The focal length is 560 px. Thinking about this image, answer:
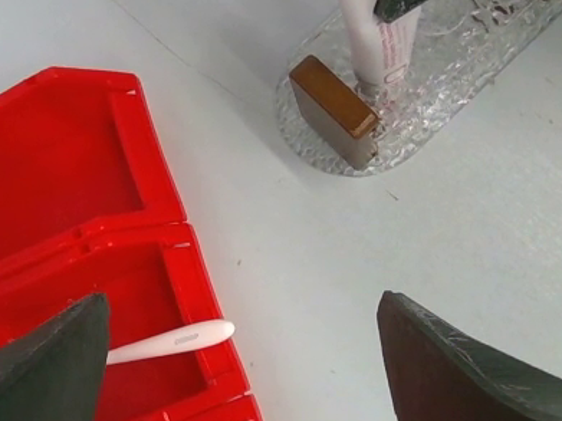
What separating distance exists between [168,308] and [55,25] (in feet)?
0.854

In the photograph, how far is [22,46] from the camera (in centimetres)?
46.7

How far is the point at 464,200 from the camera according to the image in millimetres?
389

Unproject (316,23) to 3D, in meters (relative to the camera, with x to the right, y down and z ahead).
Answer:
(0.027, -0.141, 0.430)

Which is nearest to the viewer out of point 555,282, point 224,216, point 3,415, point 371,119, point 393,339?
point 3,415

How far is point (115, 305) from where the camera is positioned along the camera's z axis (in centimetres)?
40.6

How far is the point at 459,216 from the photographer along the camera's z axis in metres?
0.388

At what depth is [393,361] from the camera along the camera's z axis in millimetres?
135

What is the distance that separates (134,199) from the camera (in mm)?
421

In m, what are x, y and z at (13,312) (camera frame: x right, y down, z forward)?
(-0.189, 0.072, 0.383)

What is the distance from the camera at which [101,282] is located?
15.54 inches

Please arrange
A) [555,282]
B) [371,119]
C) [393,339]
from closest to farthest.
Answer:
[393,339]
[371,119]
[555,282]

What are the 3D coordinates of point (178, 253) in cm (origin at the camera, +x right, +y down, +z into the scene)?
(-6.9, 2.9, 37.4)

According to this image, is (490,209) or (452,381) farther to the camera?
(490,209)

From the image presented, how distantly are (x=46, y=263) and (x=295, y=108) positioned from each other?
0.673 ft

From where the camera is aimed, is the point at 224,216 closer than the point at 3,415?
No

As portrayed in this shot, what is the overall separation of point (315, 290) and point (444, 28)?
20.8 centimetres

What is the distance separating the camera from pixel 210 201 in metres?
0.417

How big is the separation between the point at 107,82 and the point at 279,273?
0.599 ft

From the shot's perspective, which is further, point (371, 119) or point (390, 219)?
point (390, 219)

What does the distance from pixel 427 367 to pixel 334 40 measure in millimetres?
352

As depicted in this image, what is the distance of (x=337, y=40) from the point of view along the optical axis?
42.3 centimetres

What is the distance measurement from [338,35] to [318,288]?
18.8 centimetres
